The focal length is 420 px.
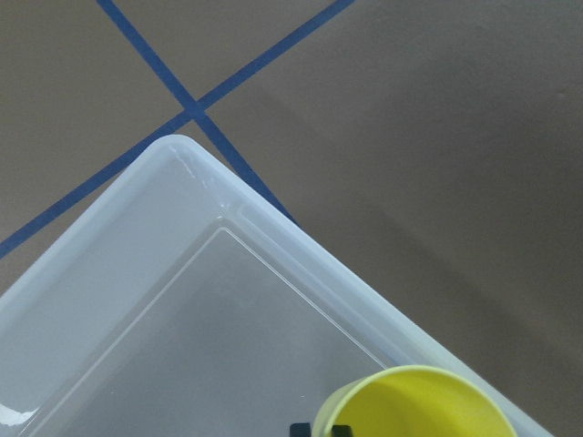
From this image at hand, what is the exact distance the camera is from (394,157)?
28.9 centimetres

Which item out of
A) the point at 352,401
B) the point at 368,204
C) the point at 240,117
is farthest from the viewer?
the point at 240,117

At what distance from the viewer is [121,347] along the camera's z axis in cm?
26.5

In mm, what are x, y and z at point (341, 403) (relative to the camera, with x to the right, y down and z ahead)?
(19, 72, 167)

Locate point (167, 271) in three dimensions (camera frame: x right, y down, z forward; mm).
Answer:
(-81, 33, 275)

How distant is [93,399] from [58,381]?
0.025m

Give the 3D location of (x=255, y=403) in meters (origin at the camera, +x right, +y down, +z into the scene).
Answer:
(-0.022, 0.109, 0.251)

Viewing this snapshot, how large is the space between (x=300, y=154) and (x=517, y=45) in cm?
17.8

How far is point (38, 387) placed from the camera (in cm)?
26.0

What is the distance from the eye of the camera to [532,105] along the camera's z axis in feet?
0.963

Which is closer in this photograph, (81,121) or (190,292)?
(190,292)

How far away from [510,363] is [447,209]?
10.0 cm

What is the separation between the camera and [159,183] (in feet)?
0.953

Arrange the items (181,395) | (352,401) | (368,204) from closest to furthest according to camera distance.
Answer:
(352,401), (181,395), (368,204)

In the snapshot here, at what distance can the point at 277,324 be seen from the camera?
0.862 feet

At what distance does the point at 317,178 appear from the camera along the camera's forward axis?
0.288 m

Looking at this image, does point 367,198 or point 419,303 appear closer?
point 419,303

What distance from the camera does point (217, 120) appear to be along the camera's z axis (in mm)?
305

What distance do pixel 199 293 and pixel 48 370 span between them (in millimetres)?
104

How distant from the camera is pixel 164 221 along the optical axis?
281 millimetres

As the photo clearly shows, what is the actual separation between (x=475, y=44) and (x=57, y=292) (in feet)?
1.109

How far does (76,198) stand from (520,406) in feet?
1.020

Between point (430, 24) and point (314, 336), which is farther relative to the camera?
point (430, 24)
